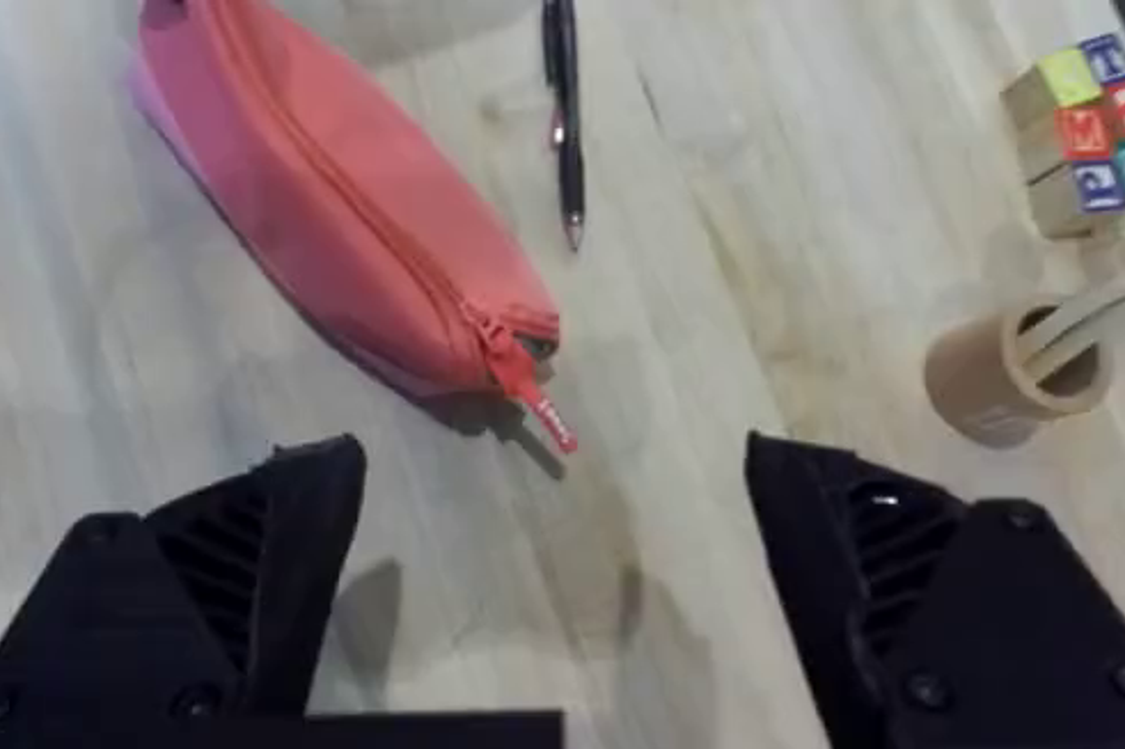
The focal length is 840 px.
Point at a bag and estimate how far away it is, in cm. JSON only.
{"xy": [374, 237], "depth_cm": 31.2}
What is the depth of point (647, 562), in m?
0.383
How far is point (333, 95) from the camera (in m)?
0.337
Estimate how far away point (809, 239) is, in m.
0.436
